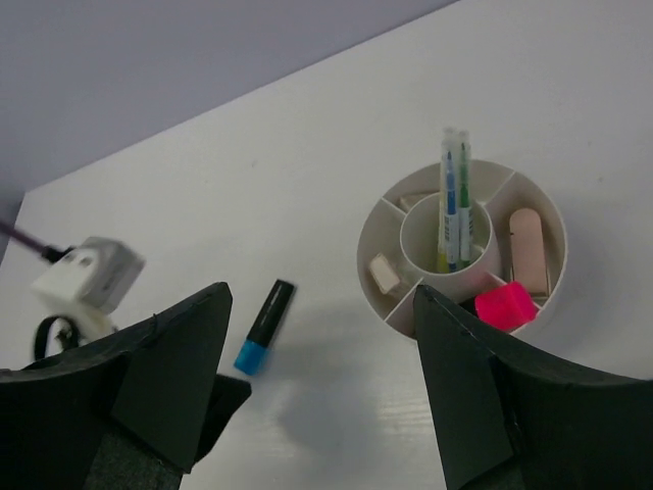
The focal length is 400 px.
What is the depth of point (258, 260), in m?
0.482
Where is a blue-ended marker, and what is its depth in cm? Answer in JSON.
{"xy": [250, 359], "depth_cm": 41.6}
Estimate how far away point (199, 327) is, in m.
0.119
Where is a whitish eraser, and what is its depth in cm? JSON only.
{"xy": [386, 278], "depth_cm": 31.1}
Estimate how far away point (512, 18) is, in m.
0.462
